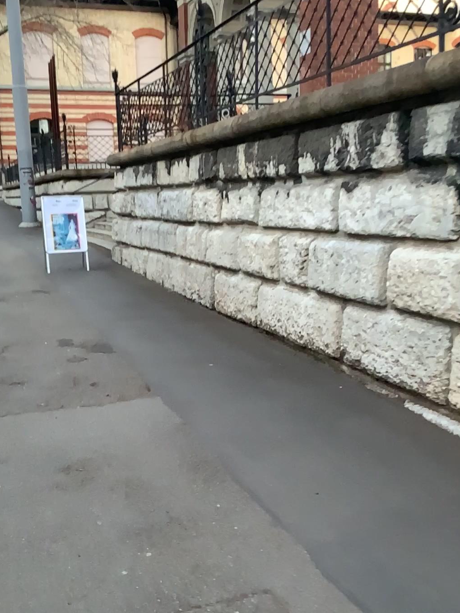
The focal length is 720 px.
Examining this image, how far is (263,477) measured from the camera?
3.46 metres

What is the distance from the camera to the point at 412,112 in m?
4.34

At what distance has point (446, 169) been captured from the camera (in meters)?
4.07

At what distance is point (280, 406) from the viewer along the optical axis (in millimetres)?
4503

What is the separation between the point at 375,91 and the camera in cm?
456

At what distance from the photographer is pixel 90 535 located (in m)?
2.92

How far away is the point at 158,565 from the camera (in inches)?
106

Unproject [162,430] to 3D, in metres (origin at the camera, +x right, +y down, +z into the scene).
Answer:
(-0.39, 0.71, 4.13)

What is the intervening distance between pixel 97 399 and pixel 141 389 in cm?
34

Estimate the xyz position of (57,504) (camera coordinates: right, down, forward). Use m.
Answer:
(-0.77, 0.88, 3.19)

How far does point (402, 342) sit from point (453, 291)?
0.57 meters

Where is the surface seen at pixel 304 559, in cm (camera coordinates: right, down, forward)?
(28, 95, 273)

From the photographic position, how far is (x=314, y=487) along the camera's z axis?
3342 millimetres

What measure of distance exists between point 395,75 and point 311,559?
2.92 meters

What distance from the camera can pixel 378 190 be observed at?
4.69 m
